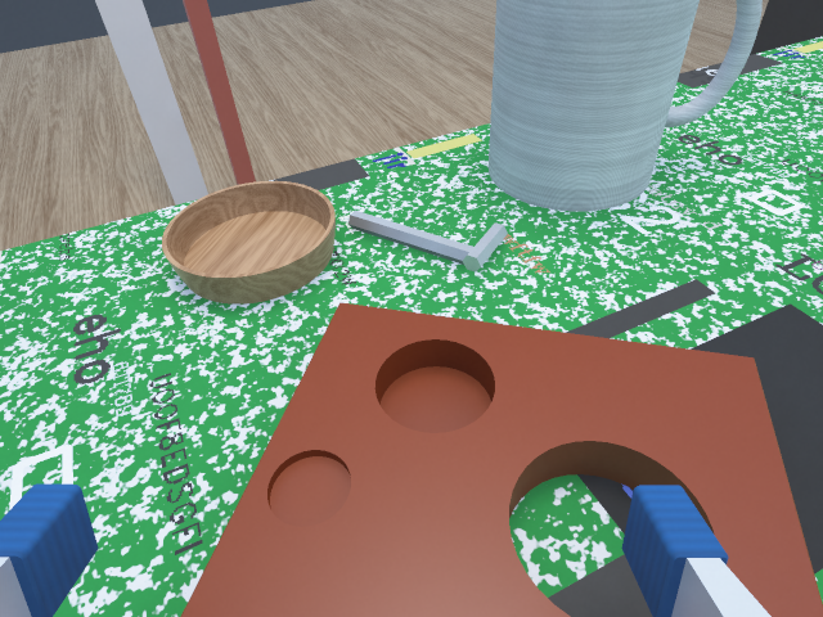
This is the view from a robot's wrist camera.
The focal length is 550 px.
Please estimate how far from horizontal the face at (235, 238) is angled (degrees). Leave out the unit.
0

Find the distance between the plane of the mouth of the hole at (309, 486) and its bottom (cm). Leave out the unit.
0.3

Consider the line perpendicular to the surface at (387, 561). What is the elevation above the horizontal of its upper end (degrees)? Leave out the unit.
90

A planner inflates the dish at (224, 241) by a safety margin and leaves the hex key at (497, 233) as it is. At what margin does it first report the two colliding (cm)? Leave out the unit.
0.8

